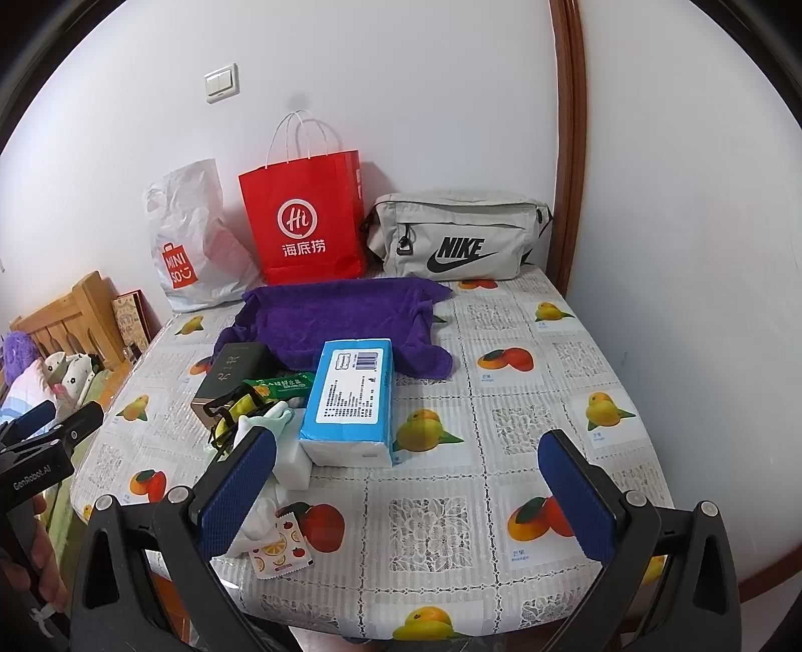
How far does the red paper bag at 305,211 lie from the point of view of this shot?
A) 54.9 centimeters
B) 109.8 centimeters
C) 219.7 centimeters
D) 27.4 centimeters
A
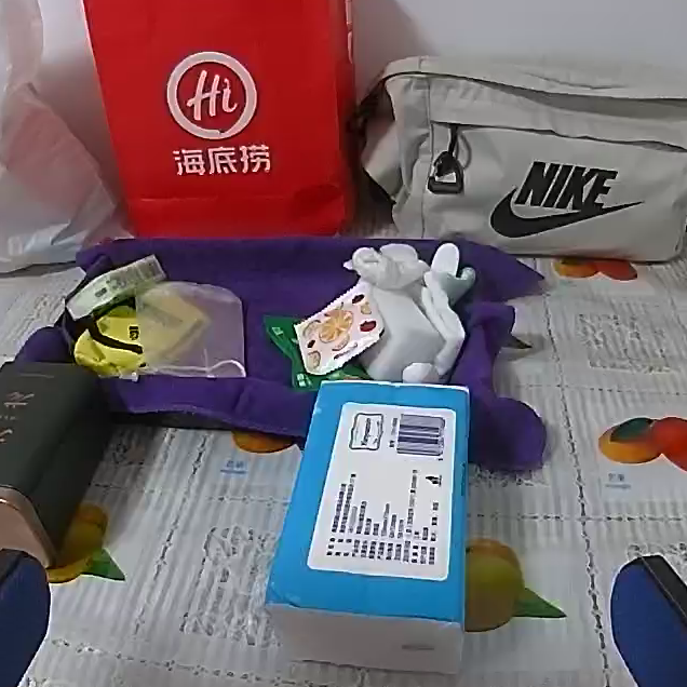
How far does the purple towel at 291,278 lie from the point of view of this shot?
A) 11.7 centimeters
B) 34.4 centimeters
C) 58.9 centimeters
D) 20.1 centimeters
C
